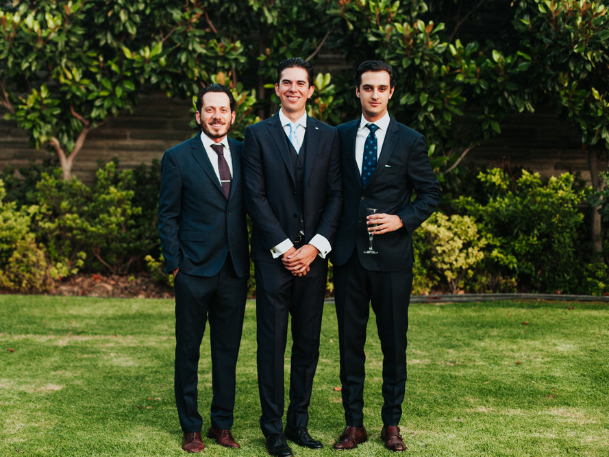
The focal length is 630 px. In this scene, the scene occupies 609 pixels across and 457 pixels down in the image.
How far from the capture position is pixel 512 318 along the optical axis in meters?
6.82

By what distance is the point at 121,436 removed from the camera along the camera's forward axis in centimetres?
387

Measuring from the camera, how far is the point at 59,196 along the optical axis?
8.49 metres

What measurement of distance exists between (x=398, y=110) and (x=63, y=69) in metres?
4.53

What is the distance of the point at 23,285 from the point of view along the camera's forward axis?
795 cm

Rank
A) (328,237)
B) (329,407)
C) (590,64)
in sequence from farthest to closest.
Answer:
(590,64)
(329,407)
(328,237)

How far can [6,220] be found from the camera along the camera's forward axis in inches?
323

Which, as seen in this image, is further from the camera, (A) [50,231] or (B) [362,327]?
(A) [50,231]

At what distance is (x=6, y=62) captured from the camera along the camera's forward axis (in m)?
8.52

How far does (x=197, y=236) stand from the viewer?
12.2 ft

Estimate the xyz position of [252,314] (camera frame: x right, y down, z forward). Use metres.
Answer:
(-0.60, 0.98, 7.17)

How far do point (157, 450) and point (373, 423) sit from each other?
1413mm

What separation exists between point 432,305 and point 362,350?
3881 millimetres

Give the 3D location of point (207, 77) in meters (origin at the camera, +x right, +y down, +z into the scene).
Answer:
(-1.31, -2.05, 8.46)

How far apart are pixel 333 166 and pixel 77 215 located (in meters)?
5.31

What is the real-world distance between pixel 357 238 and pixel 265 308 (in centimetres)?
70

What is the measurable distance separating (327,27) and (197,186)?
5.56m

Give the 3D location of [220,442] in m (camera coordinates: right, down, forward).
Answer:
(-0.50, 1.28, 3.75)

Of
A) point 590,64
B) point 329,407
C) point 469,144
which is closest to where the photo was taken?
point 329,407

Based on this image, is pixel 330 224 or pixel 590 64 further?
pixel 590 64

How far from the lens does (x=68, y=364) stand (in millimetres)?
5321

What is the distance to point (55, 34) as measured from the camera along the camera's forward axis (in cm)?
804
